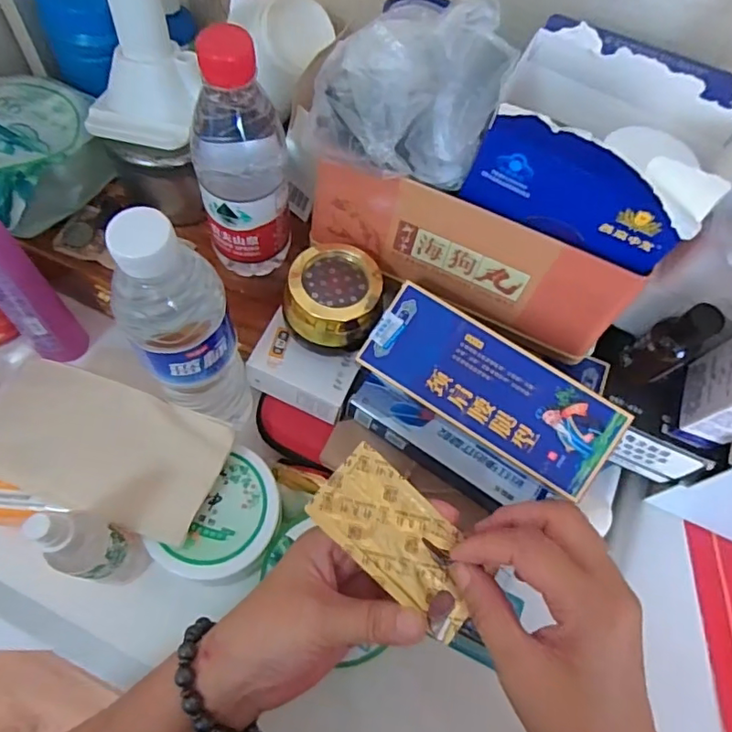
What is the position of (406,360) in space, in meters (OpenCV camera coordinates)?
(0.024, -0.002, 0.341)

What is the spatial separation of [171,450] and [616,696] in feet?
0.917

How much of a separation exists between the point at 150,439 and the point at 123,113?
23.8 cm

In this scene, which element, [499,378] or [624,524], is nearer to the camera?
[499,378]

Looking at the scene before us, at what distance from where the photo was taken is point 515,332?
376 millimetres

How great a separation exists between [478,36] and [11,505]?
386 mm

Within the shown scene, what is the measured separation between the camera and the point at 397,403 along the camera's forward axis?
1.214 ft

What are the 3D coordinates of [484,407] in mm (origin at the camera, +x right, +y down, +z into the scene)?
(69, 26, 332)

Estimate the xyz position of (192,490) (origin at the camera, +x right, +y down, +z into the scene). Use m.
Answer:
(-0.113, 0.082, 0.348)

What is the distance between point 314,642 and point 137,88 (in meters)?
0.380

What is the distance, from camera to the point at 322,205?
367mm

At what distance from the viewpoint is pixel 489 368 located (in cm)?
33.5

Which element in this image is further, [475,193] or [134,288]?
[475,193]

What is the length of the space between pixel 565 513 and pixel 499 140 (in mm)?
188

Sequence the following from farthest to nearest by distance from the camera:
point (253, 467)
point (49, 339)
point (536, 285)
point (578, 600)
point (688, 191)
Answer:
point (49, 339) > point (253, 467) > point (536, 285) > point (688, 191) > point (578, 600)

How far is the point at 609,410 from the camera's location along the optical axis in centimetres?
32.5

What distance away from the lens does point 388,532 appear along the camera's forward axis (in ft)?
0.946

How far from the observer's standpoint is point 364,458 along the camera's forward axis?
0.295 meters

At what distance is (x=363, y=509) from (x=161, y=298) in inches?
6.10

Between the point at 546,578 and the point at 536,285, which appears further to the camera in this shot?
the point at 536,285

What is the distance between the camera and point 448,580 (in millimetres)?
291

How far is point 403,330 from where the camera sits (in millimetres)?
342

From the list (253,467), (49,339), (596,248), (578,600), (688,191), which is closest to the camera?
(578,600)
